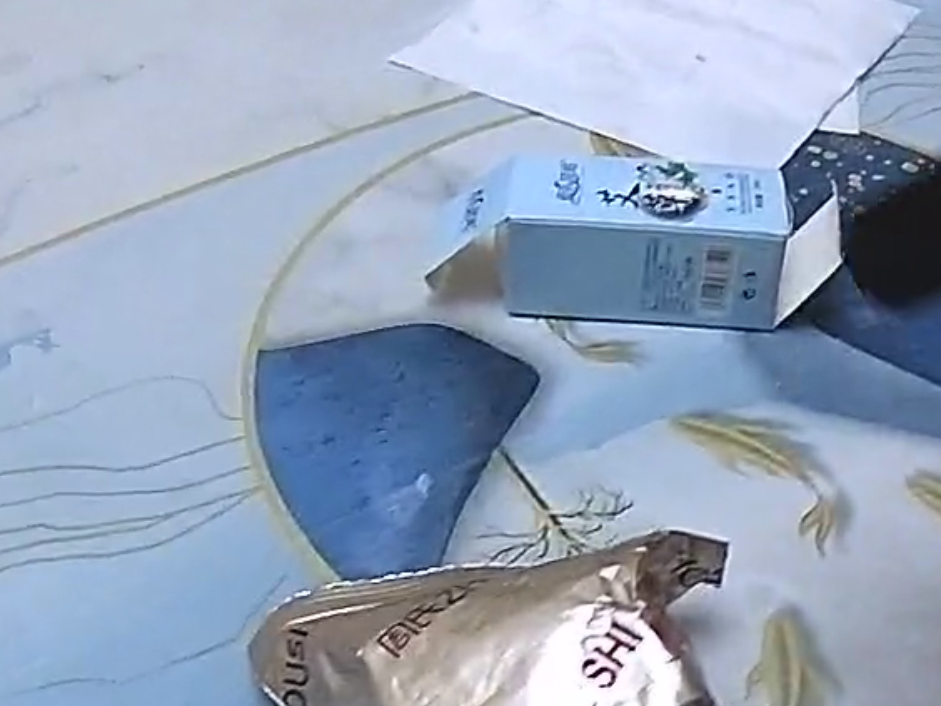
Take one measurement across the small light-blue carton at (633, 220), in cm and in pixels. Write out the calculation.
Actual size ≈ 4.3 cm
Opposite edges: (632, 159), (635, 324)
Size in pixels = √((635 - 632)² + (324 - 159)²) = 165 px
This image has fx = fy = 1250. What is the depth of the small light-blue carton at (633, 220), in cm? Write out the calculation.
Distance = focal length × actual size / size in pixels = 1250 × 4.3 / 165 = 32.6 cm
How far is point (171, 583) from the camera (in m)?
0.26
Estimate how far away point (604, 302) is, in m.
0.32
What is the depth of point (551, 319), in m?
0.32
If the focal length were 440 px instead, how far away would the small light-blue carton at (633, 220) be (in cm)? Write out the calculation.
Distance = focal length × actual size / size in pixels = 440 × 4.3 / 165 = 11.5 cm
